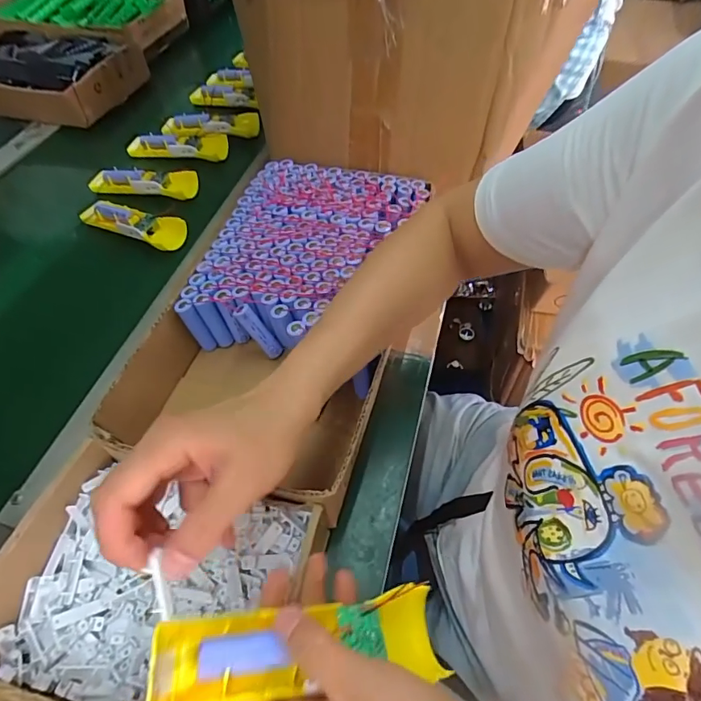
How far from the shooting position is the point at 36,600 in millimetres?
339

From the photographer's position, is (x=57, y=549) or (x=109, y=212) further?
(x=109, y=212)

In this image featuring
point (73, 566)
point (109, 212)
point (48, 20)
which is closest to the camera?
point (73, 566)

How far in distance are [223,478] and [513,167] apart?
29.0 cm

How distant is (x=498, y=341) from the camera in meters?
1.40

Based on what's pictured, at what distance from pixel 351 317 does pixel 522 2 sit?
35.9 centimetres

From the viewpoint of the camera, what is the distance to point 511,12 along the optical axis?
44.2 cm

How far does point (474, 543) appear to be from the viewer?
0.43m

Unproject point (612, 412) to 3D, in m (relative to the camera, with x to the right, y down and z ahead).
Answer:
(0.131, 0.031, 0.230)

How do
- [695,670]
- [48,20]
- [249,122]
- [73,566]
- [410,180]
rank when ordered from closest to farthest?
1. [695,670]
2. [73,566]
3. [410,180]
4. [249,122]
5. [48,20]

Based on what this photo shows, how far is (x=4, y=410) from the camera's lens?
24.96 inches

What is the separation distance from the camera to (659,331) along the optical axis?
0.694 ft

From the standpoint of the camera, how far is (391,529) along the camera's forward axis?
1.323 feet

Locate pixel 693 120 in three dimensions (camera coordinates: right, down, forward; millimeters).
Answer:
(154, -103, 206)

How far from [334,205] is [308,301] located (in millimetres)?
143

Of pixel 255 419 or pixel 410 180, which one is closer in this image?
pixel 255 419

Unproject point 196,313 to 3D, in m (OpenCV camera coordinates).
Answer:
(-0.157, -0.037, 0.468)

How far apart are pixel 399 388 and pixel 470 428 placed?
0.570 feet

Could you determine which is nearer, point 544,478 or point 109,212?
point 544,478

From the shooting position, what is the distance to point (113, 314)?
0.65 metres

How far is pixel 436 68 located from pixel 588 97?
0.92 metres

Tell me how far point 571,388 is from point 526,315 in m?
0.58

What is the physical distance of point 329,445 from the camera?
432 millimetres
